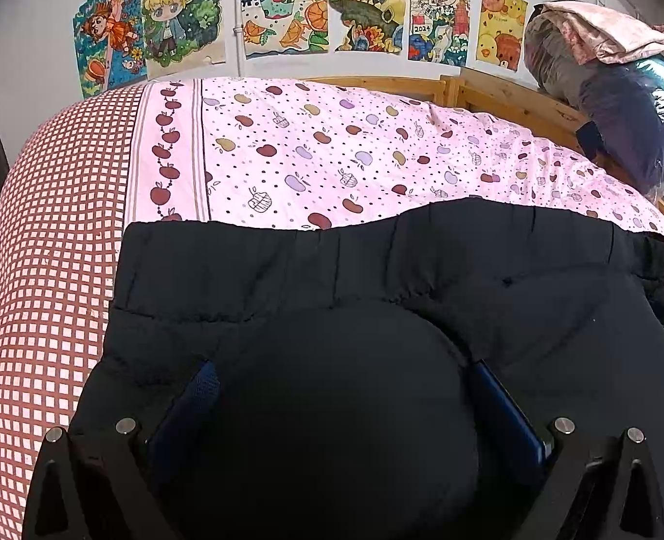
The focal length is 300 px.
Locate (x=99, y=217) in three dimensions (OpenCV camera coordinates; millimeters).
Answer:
(-172, -39, 170)

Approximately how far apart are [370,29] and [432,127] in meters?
0.649

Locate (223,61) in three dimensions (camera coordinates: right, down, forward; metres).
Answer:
(-0.318, -0.595, 0.665)

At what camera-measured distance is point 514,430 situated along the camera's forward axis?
0.228 ft

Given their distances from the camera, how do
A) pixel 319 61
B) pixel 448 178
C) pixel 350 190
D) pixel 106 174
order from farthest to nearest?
pixel 319 61
pixel 448 178
pixel 350 190
pixel 106 174

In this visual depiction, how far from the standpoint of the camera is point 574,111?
1.517ft

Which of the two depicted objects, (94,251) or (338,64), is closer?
(94,251)

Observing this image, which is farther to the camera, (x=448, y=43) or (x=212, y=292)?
(x=448, y=43)

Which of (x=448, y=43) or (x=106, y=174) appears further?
(x=448, y=43)

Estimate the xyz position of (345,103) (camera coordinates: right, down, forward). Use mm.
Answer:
(15, -199, 320)

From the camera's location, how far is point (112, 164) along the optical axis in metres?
0.191

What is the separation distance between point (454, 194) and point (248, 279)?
0.239m

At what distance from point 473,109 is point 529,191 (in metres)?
0.682

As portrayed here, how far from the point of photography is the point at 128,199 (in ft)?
0.613

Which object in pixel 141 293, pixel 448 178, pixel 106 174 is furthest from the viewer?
pixel 448 178

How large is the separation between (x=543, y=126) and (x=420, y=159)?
55.0 cm

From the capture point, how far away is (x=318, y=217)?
245mm

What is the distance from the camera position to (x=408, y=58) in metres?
0.787

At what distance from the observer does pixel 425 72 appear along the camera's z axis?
83.0 centimetres

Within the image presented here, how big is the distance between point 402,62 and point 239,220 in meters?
0.911

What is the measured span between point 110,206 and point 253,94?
0.642 ft

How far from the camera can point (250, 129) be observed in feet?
0.861

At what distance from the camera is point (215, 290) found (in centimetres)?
15.8
